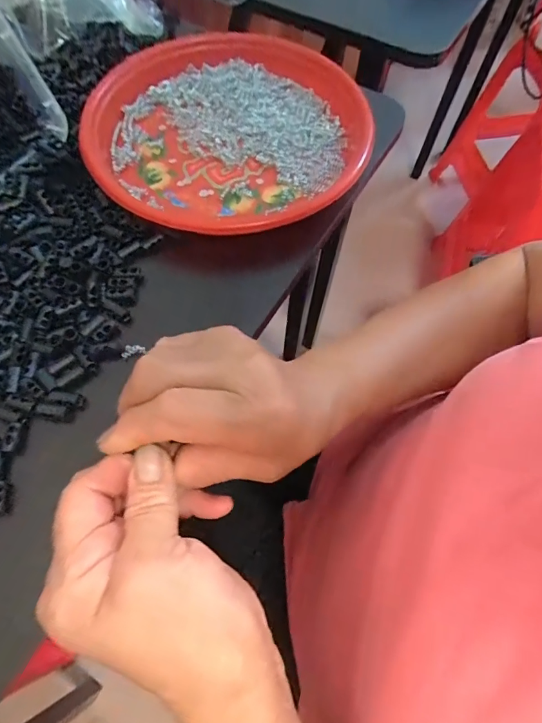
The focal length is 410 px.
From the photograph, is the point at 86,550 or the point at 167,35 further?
the point at 167,35

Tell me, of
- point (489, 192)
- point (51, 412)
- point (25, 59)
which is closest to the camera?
point (51, 412)

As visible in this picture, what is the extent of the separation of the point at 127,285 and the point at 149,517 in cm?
18.2

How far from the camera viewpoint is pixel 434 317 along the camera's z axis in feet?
1.032

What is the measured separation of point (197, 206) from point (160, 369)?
0.639 feet

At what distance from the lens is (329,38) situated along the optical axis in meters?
0.479

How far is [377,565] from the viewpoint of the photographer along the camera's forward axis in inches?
9.21

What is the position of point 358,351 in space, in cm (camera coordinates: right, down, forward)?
(6.2, -0.7, 29.1)

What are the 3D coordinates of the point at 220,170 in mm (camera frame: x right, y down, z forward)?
(-43, -163, 353)

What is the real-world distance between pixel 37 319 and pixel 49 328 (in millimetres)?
11

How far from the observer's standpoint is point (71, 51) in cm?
37.7

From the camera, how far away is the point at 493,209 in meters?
1.193

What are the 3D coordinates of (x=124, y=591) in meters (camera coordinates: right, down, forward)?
(-0.054, 0.084, 0.149)

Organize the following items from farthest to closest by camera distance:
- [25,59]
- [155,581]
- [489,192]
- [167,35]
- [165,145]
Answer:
[489,192], [167,35], [165,145], [25,59], [155,581]

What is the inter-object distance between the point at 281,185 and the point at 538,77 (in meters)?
1.153

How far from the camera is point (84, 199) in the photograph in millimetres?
318

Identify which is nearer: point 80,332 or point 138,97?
point 80,332

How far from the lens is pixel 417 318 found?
314mm

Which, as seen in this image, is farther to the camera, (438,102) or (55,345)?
(438,102)

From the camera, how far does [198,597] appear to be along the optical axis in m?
0.154

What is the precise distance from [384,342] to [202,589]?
0.677ft

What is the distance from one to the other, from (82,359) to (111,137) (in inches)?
8.46

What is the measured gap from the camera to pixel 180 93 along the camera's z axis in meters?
0.385
